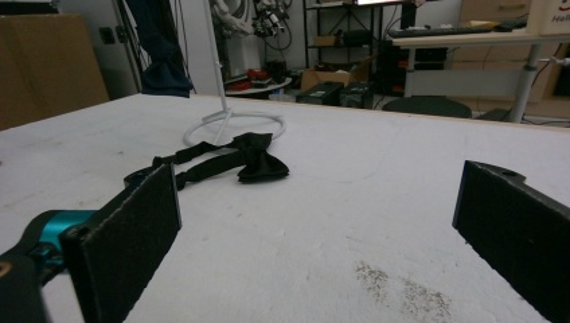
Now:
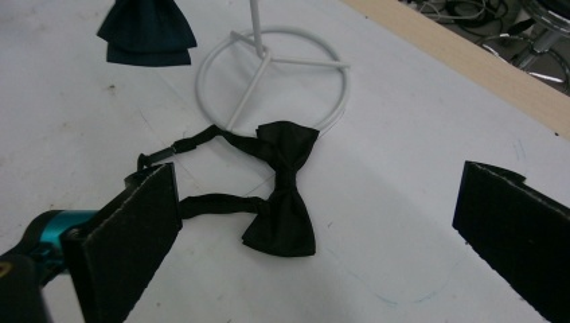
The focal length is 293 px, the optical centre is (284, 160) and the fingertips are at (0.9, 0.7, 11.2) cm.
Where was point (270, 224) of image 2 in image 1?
[255, 167]
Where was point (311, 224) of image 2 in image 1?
[281, 162]
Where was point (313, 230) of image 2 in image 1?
[284, 163]
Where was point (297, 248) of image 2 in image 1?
[275, 170]
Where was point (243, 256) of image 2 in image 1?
[241, 189]
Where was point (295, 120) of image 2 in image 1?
[255, 132]
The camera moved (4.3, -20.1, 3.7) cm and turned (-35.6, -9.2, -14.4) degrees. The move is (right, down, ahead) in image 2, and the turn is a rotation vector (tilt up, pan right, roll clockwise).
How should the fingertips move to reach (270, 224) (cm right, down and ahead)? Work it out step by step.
In image 1: (255, 167)
Lens distortion: small
With the camera's turn undone = (255, 167) rotated by (35.6, 9.2, 14.4) degrees = (328, -40)
Parallax in y = -40 - 224 = -264 px
Pixels from centre = -40 - 160 = -200 px
Depth = (focal length × move down - pixels from centre × move ahead) / parallax = (293 × (-20.1) - (-200) × 3.7) / (-264) = (-5889.3 - (-740)) / (-264) = -5149.3 / (-264) = 19.5 cm
Right of the camera = (x - centre x) × depth / focal length = (270 - 284) × 19.5 / 293 = -0.9 cm
Down from the camera = (y - centre y) × depth / focal length = (224 - 160) × 19.5 / 293 = 4.3 cm
Offset = (right, down, depth) - fingertips = (-0.9, 4.3, 19.5) - (0.9, 0.7, 11.2) = (-1.8, 3.6, 8.3) cm
Between the fingers? no
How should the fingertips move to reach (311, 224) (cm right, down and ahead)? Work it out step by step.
In image 1: (281, 162)
Lens distortion: small
With the camera's turn undone = (281, 162) rotated by (35.6, 9.2, 14.4) degrees = (361, -40)
Parallax in y = -40 - 224 = -264 px
Pixels from centre = -40 - 160 = -200 px
Depth = (focal length × move down - pixels from centre × move ahead) / parallax = (293 × (-20.1) - (-200) × 3.7) / (-264) = (-5889.3 - (-740)) / (-264) = -5149.3 / (-264) = 19.5 cm
Right of the camera = (x - centre x) × depth / focal length = (311 - 284) × 19.5 / 293 = 1.8 cm
Down from the camera = (y - centre y) × depth / focal length = (224 - 160) × 19.5 / 293 = 4.3 cm
Offset = (right, down, depth) - fingertips = (1.8, 4.3, 19.5) - (0.9, 0.7, 11.2) = (0.9, 3.6, 8.3) cm
Between the fingers? no
